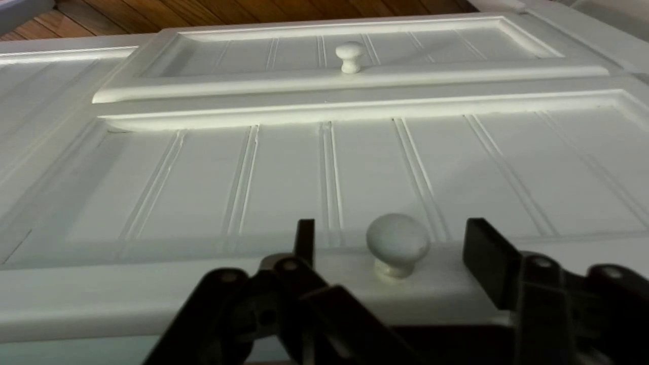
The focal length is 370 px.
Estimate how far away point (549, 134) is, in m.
0.275
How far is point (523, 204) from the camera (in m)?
0.215
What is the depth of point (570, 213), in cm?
20.6
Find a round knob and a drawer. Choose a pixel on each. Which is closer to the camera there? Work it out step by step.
Round knob: pixel (398, 240), depth ≈ 16.2 cm
Drawer: pixel (289, 178), depth ≈ 24.5 cm
Depths: 16.2 < 24.5
Answer: round knob
